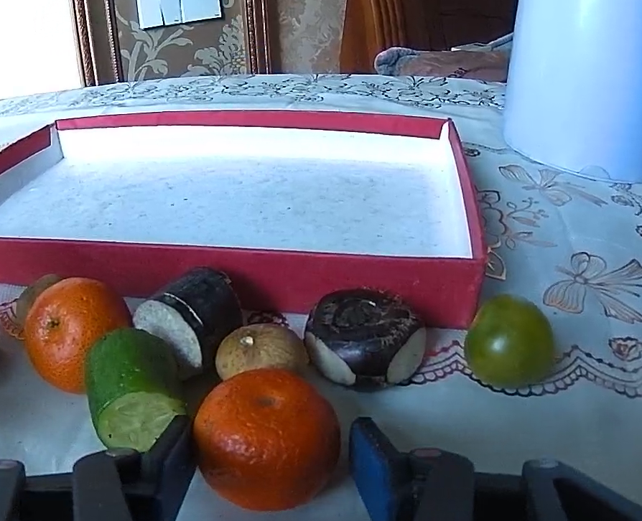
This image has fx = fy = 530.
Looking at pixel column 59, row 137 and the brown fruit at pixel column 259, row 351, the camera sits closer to the brown fruit at pixel column 259, row 351.
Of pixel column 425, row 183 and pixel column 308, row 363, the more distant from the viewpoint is pixel column 425, row 183.
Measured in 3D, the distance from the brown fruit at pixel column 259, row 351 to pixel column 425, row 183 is 20.5cm.
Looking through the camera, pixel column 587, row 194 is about 33.8cm away.
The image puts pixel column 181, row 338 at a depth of 17.7cm.
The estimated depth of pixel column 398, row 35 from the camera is 118.8cm.
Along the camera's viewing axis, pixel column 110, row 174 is 36.8cm out.
